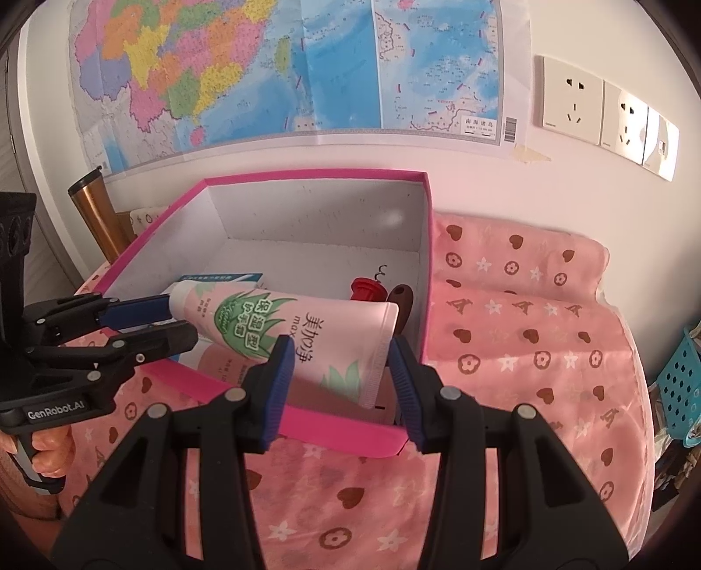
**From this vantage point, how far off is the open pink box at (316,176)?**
28.7 centimeters

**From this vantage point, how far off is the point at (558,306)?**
23.8 centimeters

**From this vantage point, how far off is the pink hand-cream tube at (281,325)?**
13.4 centimeters

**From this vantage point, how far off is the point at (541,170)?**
22.4 centimeters

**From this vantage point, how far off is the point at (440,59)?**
19.1 centimeters

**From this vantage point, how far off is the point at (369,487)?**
14.7 centimeters

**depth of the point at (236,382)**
17.0 centimeters

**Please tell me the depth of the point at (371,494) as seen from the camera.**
14.2 centimeters

